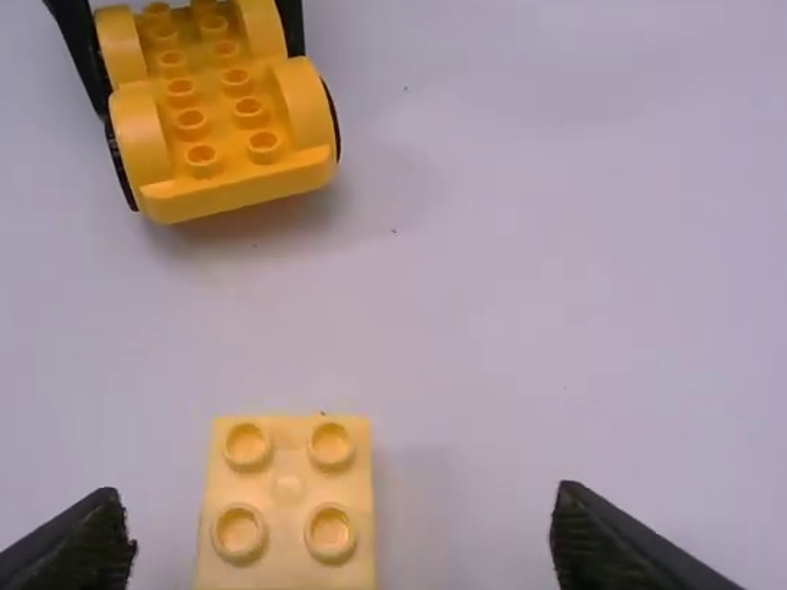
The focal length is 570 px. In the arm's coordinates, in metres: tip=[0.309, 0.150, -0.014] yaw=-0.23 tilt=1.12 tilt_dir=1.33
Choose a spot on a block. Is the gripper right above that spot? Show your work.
Block: at (284, 580)
Going straight down, the gripper lands at: (339, 523)
Offset right in the picture ≈ -0.009 m
Offset up in the picture ≈ -0.008 m
Picture right, in the arm's axes = (cos(yaw), sin(yaw)) = (cos(-0.23), sin(-0.23)) = (0.974, -0.228)
Picture up, in the arm's axes = (-sin(yaw), cos(yaw)) = (0.228, 0.974)
Move = offset right * picture right + offset up * picture up = -0.009 * (0.974, -0.228) + (-0.008) * (0.228, 0.974) = (-0.011, -0.006) m
Target = tip + move = (0.309, 0.150) + (-0.011, -0.006) = (0.298, 0.144) m
Length of the move = sqrt((-0.011)^2 + (-0.006)^2) = 0.013 m
Lined up (within 0.02 m)? 0.013 < 0.02, so yes
